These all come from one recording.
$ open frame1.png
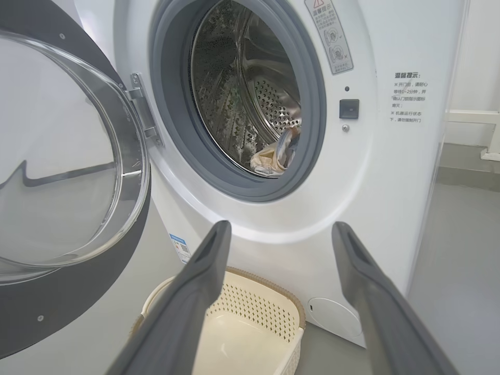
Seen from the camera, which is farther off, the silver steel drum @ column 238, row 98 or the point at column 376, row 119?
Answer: The silver steel drum @ column 238, row 98
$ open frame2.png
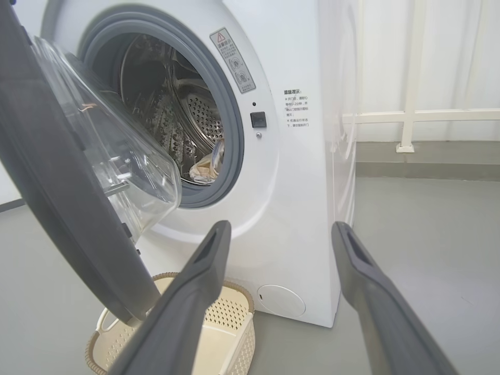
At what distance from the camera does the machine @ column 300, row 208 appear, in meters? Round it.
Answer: 0.40 m
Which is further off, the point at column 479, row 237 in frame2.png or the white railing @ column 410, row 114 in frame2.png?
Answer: The white railing @ column 410, row 114 in frame2.png
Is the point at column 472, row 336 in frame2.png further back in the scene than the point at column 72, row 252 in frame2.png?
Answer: Yes
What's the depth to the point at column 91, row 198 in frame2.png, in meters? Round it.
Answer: 0.20 m
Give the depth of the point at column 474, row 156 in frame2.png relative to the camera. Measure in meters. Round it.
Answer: 0.99 m
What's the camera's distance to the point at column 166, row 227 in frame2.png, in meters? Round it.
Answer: 0.59 m
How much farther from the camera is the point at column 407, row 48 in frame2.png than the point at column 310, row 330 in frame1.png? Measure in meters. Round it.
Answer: 0.51 m
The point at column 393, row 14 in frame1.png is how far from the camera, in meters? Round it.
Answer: 0.22 m
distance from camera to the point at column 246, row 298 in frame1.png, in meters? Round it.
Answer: 0.56 m
